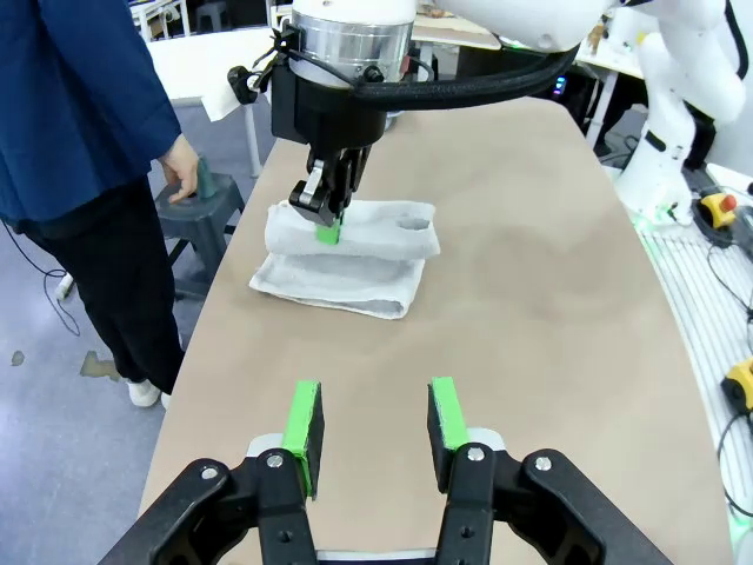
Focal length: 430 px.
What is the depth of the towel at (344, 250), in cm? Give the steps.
Actual size ≈ 19.1 cm
Opposite edges: (265, 236), (424, 264)
Size in the image = √((424 - 265)² + (264 - 236)²) = 161 px
Depth = focal length · actual size / size in the image = 430 · 19.1 / 161 = 51.0 cm
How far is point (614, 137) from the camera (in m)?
2.509
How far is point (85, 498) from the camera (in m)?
1.044
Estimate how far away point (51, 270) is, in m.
1.665
